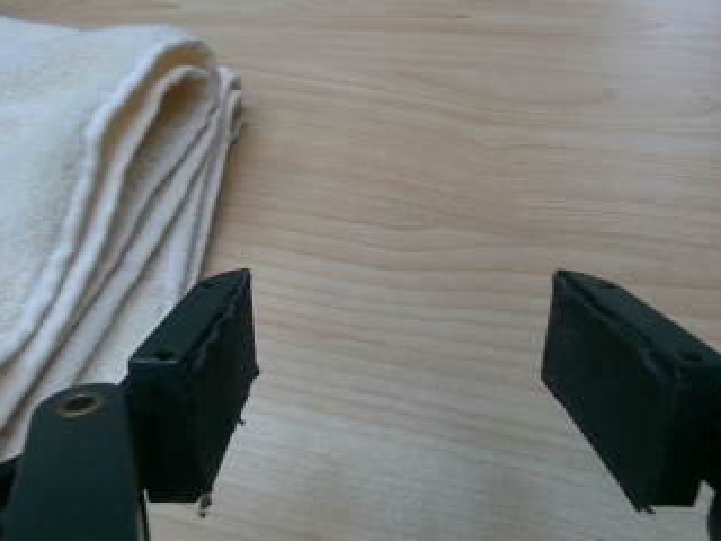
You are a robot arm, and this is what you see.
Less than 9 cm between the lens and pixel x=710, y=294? No
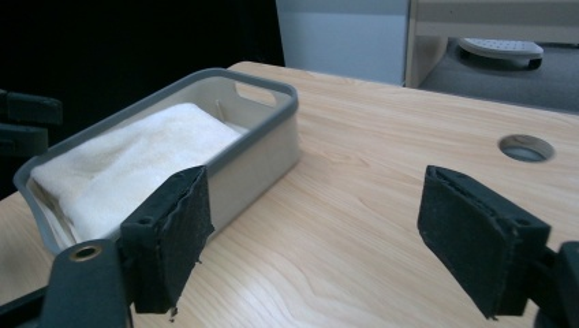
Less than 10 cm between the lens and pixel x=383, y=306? No
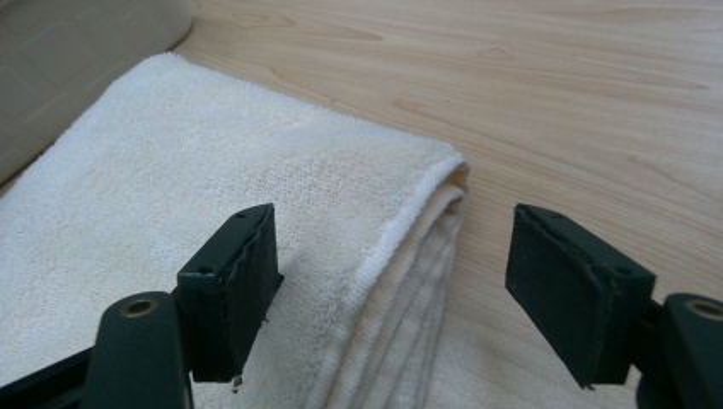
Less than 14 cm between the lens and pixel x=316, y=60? No
